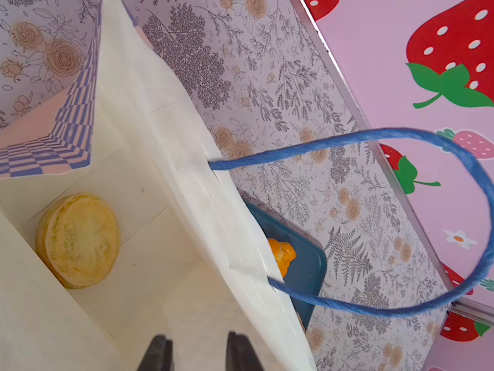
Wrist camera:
Prompt: How far sideways must you move the gripper to be aligned with the bun? I need it in centimetres. Answer in a sentence.
Response: Taken left-right from the claw, the bun is located 13.0 centimetres to the left.

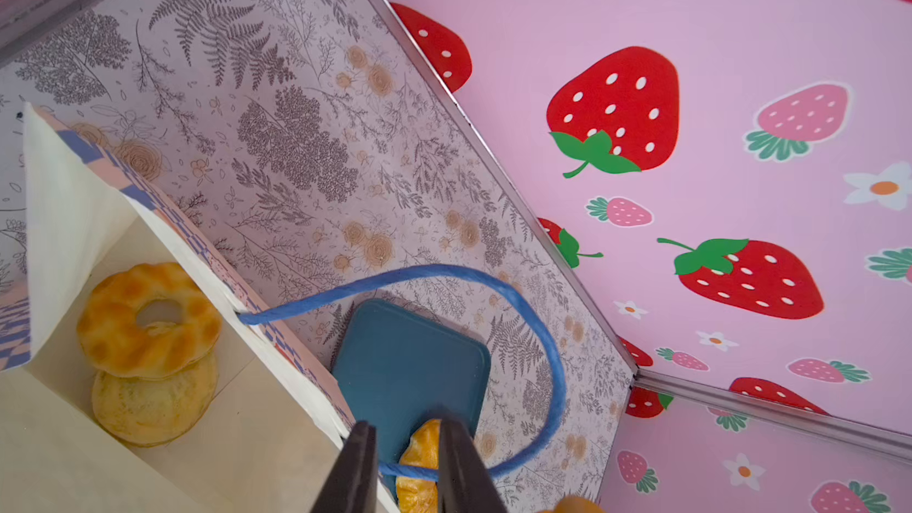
Prompt: How far sideways must you move the gripper to be aligned with the round bun located at (x=152, y=410)? I need it in centimetres. Answer in a sentence.
Response: Taken left-right from the claw, the round bun located at (x=152, y=410) is located 21.1 centimetres to the left.

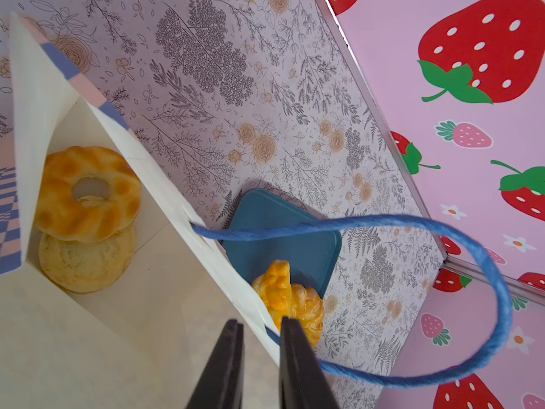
Prompt: How far sideways must you move the gripper to be aligned with the round bun located at (x=87, y=263)? I need it in centimetres. Answer in a sentence.
Response: Taken left-right from the claw, the round bun located at (x=87, y=263) is located 17.9 centimetres to the left.

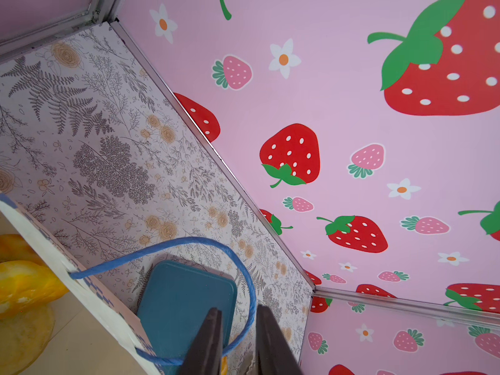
Prompt: How far sideways must you move the gripper to be aligned with the paper bag located at (x=57, y=256)? I need it in centimetres. Answer in a sentence.
Response: Taken left-right from the claw, the paper bag located at (x=57, y=256) is located 12.3 centimetres to the left.

